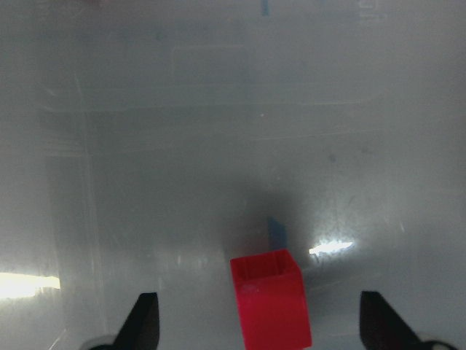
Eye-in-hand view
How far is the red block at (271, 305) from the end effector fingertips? 0.9 cm in a straight line.
